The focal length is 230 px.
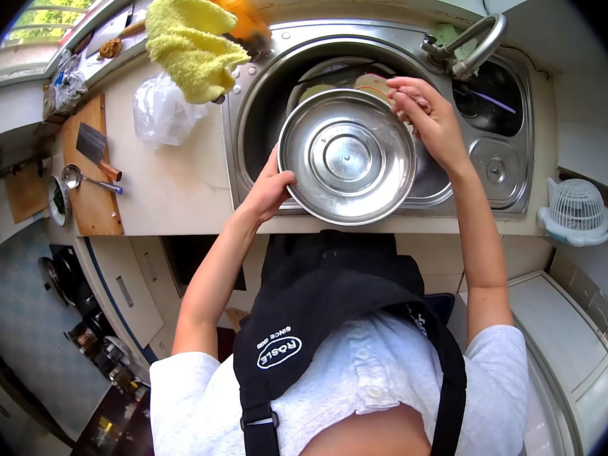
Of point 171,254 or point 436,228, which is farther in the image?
point 171,254

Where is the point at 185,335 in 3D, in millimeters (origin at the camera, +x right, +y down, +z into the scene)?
(-184, 164, 300)

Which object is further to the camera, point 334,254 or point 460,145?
point 334,254

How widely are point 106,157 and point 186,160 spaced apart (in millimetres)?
330

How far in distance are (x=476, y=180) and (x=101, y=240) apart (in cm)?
144.1

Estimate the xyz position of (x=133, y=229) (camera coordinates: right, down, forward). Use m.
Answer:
(-0.560, -0.003, 0.623)

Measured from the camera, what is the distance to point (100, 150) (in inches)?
19.31

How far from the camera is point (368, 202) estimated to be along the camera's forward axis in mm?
392

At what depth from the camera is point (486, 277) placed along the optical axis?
0.849 ft

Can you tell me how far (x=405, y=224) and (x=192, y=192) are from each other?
1.761 feet

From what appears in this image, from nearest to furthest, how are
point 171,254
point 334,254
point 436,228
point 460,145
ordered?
point 460,145
point 334,254
point 436,228
point 171,254

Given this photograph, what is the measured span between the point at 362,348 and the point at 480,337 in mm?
181

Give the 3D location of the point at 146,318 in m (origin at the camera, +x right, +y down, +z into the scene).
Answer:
(-1.016, 0.568, 1.173)

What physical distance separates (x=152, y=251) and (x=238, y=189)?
1.17m

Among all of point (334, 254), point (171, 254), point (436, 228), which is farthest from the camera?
point (171, 254)

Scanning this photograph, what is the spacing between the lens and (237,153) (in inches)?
20.04

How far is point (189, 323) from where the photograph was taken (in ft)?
1.02

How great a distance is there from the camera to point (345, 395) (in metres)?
0.14

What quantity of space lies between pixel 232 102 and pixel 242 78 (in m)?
0.06

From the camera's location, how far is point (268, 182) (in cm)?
35.4

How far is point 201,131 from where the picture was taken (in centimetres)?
48.3

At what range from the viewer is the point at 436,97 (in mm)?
210
